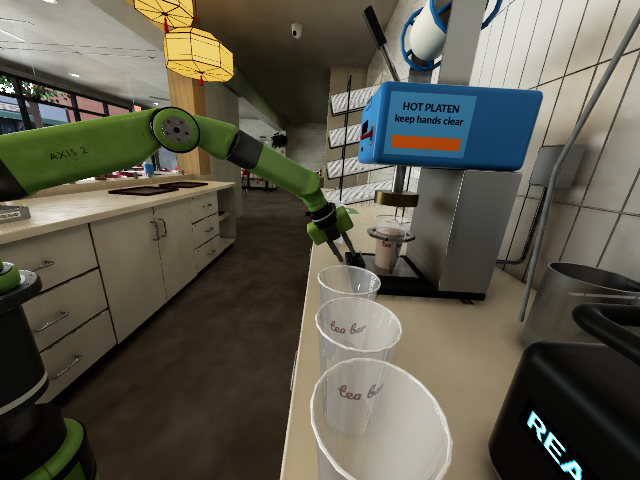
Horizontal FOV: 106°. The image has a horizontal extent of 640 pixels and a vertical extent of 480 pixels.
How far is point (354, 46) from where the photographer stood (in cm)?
311.8

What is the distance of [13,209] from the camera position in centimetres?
96.1

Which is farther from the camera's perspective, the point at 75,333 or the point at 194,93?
the point at 194,93

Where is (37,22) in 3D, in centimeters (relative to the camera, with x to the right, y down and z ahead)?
(-352.0, -271.0, 299.7)

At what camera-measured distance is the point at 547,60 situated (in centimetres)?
66.2

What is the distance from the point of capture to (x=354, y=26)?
2669 millimetres

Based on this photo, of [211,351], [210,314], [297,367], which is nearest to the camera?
[297,367]

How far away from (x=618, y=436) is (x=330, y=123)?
14.438 ft

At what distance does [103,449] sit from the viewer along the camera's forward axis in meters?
0.97

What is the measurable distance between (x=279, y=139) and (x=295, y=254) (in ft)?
22.90

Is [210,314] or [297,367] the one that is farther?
[210,314]

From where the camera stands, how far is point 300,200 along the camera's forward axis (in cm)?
760.2

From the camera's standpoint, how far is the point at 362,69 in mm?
3788

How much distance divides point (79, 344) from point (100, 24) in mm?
3945

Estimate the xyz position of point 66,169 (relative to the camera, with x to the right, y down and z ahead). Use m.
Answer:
(-0.373, -0.104, 0.354)

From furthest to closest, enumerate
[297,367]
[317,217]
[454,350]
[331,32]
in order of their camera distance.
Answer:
[331,32]
[317,217]
[454,350]
[297,367]

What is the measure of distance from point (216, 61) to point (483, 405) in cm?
285.1

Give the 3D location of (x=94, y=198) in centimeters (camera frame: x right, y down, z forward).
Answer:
(-142.8, -26.3, 152.3)

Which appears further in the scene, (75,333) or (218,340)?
(218,340)

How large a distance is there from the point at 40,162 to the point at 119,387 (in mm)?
1398

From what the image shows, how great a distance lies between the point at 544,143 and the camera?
0.66 m

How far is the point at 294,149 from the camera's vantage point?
31.443 feet

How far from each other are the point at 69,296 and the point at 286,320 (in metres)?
1.21
